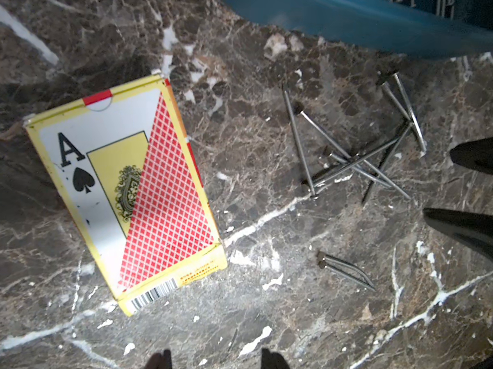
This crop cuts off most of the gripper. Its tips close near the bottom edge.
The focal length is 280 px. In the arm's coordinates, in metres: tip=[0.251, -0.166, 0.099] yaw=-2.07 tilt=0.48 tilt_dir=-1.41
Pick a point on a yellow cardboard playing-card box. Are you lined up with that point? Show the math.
Yellow cardboard playing-card box: at (111, 143)
Going straight down, the gripper lands at: (174, 283)
Offset right in the picture ≈ -0.028 m
Offset up in the picture ≈ 0.072 m
Picture right, in the arm's axes = (cos(yaw), sin(yaw)) = (cos(-2.07), sin(-2.07)) = (-0.479, -0.878)
Picture up, in the arm's axes = (-sin(yaw), cos(yaw)) = (0.878, -0.479)
Move = offset right · picture right + offset up · picture up = -0.028 · (-0.479, -0.878) + 0.072 · (0.878, -0.479) = (0.077, -0.010) m
New position = tip + move = (0.251, -0.166) + (0.077, -0.010) = (0.328, -0.176) m
Length of the move = √(0.077² + (-0.010)²) = 0.078 m
Lined up (within 0.02 m)? 0.078 ≥ 0.02, so no
